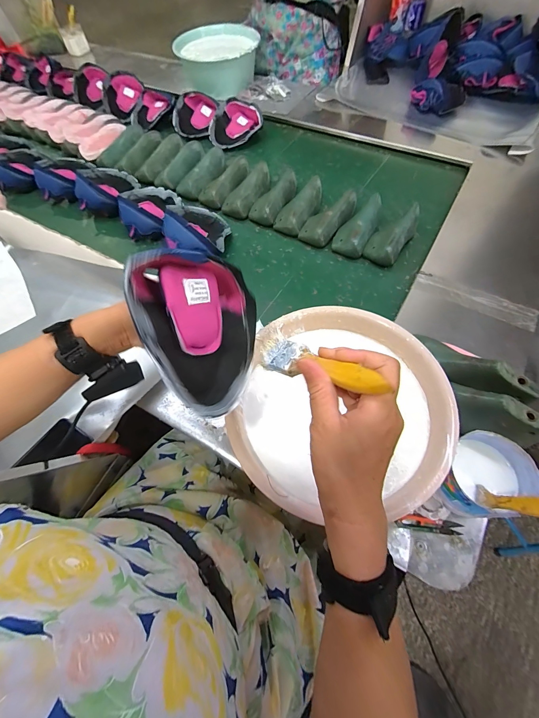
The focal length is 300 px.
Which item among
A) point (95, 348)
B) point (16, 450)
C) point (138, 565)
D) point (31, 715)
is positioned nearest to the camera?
point (31, 715)

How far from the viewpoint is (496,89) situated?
3.317 feet

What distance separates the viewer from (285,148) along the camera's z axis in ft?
3.249

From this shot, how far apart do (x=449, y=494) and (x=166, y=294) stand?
1.455 ft

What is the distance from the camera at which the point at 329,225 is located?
745mm

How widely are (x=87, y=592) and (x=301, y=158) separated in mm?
1125

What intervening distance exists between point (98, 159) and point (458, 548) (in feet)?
4.452

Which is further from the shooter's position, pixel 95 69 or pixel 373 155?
pixel 95 69

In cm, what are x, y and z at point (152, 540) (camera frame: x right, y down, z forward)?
(-12.2, 19.0, 31.1)

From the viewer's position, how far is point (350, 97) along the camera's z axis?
1.073m

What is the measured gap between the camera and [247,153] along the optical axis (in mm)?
995

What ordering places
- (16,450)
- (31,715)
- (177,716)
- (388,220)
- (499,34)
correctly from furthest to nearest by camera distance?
(499,34) → (388,220) → (16,450) → (177,716) → (31,715)

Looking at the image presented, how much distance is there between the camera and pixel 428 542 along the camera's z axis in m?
0.436

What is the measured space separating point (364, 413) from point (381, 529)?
96mm

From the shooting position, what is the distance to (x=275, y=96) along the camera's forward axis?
113.5cm

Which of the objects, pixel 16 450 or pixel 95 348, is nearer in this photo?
pixel 95 348

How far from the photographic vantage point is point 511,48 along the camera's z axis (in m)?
1.035

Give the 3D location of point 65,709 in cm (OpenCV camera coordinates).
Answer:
(-10.4, 18.0, 15.3)

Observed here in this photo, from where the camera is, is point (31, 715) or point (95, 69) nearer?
point (31, 715)

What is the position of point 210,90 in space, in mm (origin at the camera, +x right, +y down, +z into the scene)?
(-229, -1041, 1157)

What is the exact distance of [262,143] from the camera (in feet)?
3.342

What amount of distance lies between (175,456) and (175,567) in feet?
0.890

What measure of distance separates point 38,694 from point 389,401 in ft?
0.844
